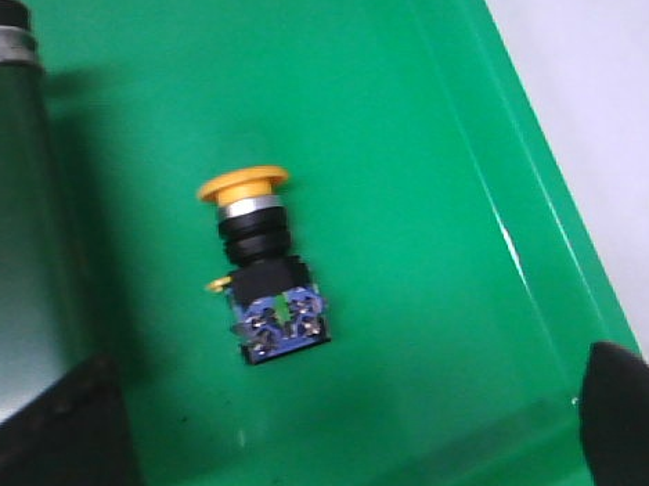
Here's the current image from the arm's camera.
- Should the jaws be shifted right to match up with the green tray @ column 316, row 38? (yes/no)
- No
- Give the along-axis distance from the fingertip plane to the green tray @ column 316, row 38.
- 266 millimetres from the fingertips.
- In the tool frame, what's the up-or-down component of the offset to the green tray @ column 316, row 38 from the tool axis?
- Target offset 33 millimetres up.
